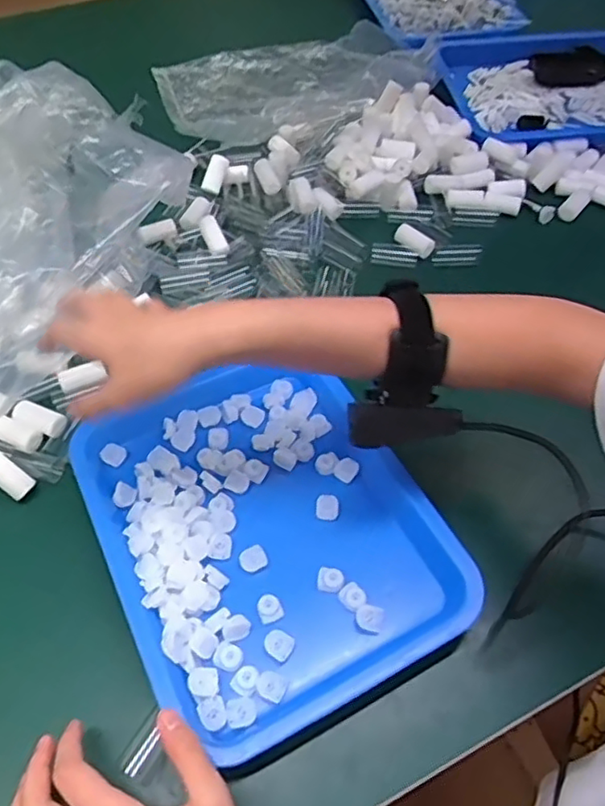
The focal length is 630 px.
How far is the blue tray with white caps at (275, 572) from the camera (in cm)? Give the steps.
Edges: (173, 392), (364, 706)
Physical span: about 27.6 cm
Apparent span = sqrt((364 - 173)^2 + (706 - 392)^2) = 368 px
Distance = focal length * physical span / apparent span = 630 * 27.6 / 368 = 47.2 cm
